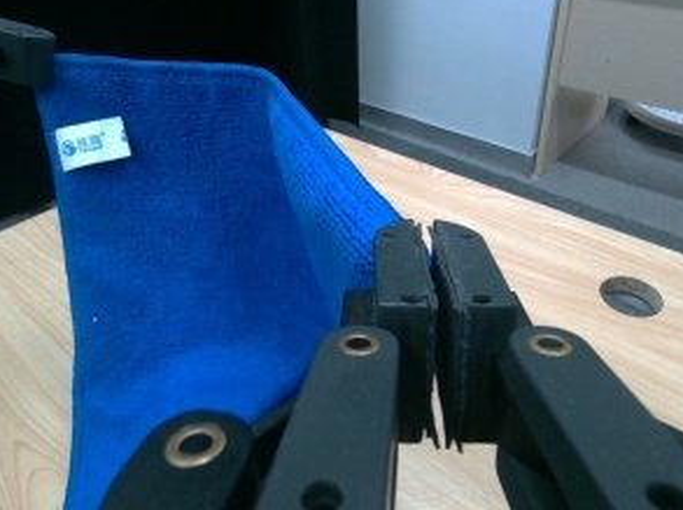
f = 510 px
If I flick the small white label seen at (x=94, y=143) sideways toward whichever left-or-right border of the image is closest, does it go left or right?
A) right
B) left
B
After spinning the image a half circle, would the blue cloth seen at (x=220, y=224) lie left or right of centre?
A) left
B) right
B
